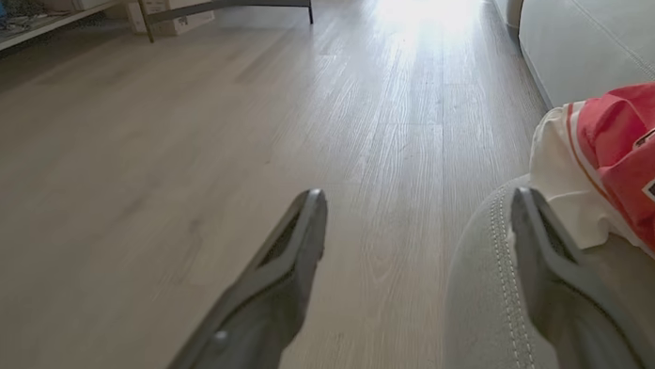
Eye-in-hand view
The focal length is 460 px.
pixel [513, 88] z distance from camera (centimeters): 141
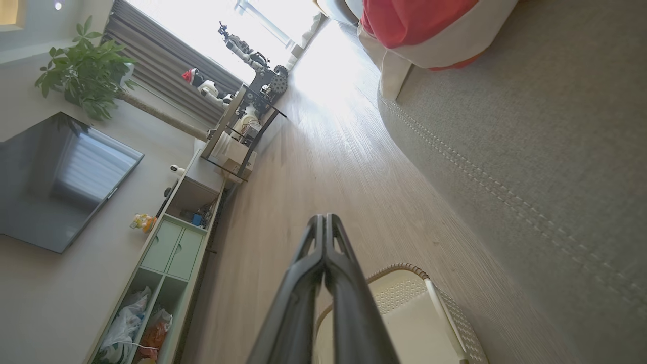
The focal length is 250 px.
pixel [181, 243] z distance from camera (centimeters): 178
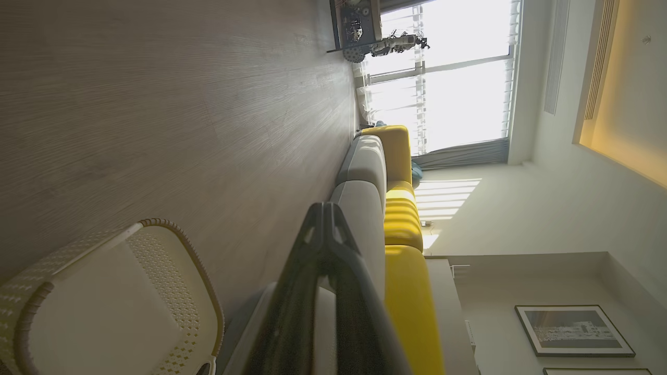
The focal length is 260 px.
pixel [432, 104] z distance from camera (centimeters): 395
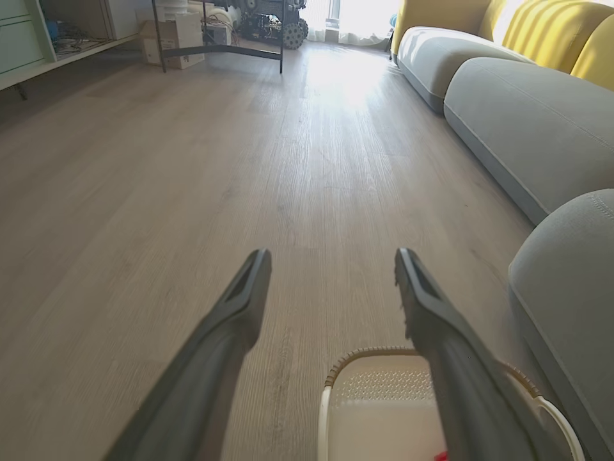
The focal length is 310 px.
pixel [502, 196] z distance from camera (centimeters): 108
